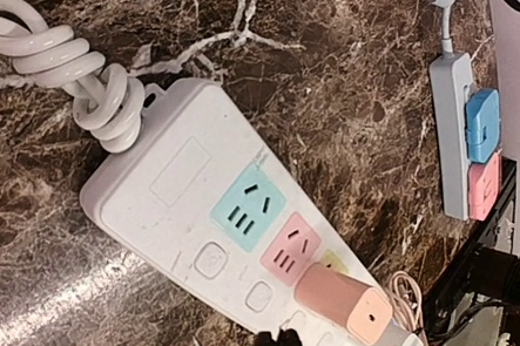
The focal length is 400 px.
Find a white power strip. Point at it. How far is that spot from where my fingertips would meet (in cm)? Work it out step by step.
Where the fingertips would meet: pixel (277, 345), depth ≈ 9.2 cm
White power strip: pixel (198, 198), depth ≈ 17.0 cm
Forward = object depth − fingertip depth = 17.0 − 9.2 = 7.8 cm
Right of the fingertips ≈ -3.2 cm
Down from the fingertips ≈ -2.5 cm
Straight-line distance = √(forward² + right² + down²) = √(7.8² + (-3.2)² + (-2.5)²) = 8.8 cm
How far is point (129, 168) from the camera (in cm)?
15.1
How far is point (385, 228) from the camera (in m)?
0.33
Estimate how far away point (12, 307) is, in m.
0.15
